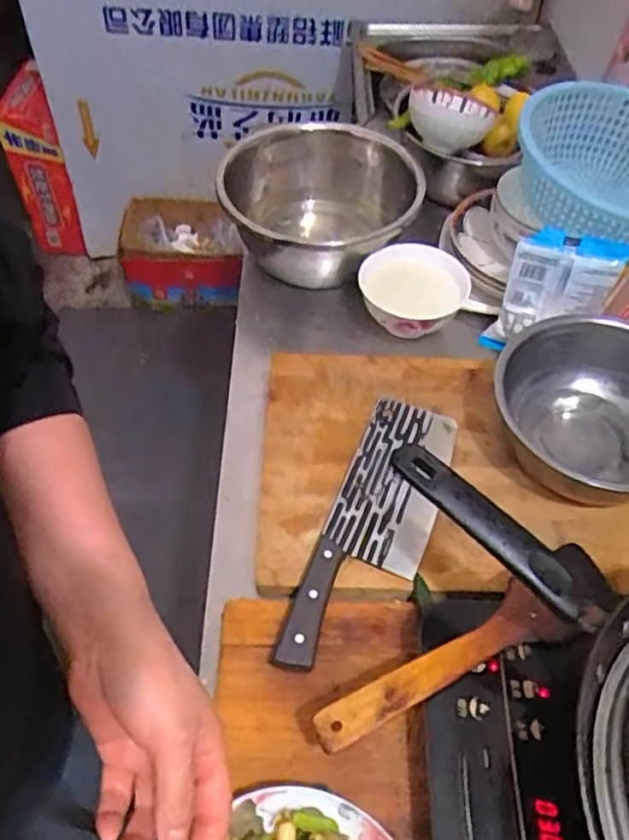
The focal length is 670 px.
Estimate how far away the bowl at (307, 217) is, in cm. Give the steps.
Opposite edges: (214, 189), (426, 189)
Actual span ≈ 27.2 cm
Span in pixels = 426 − 214 = 212 px
Depth = focal length × actual span / span in pixels = 670 × 27.2 / 212 = 86.0 cm
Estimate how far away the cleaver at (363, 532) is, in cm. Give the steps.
Opposite edges: (421, 408), (307, 671)
Actual span ≈ 26.6 cm
Span in pixels = √((421 − 307)² + (671 − 408)²) = 287 px
Depth = focal length × actual span / span in pixels = 670 × 26.6 / 287 = 62.1 cm
